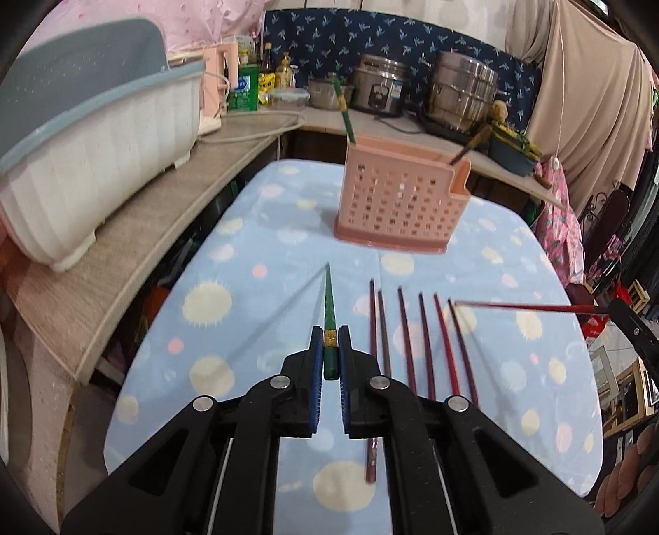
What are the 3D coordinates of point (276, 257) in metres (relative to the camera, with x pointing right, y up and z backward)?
(-0.073, 0.013, -0.334)

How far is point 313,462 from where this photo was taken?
172 millimetres

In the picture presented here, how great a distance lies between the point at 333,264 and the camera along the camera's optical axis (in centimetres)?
33.7

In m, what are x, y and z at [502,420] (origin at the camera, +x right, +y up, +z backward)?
(0.195, -0.175, -0.198)

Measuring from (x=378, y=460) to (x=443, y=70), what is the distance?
109.1cm

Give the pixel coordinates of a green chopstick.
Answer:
(328, 305)

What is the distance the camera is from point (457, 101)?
2.282ft

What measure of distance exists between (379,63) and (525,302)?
0.95 m

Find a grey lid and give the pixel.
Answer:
[89,72]

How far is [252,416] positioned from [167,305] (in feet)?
0.87

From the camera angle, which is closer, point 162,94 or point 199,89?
point 162,94

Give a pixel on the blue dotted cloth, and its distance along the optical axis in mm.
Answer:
(255,231), 365 mm

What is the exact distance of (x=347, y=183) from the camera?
1.027 ft

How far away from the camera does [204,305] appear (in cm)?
26.8

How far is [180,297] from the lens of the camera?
0.27m

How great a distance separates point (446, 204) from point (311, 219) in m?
0.21

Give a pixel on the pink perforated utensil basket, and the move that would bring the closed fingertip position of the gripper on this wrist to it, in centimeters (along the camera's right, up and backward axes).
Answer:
(400,202), offset (9.2, 12.0, -18.7)

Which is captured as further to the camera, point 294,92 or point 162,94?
point 294,92

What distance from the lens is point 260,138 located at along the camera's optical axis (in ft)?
1.59

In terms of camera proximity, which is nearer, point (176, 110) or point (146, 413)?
point (146, 413)

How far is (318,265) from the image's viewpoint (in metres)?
0.33
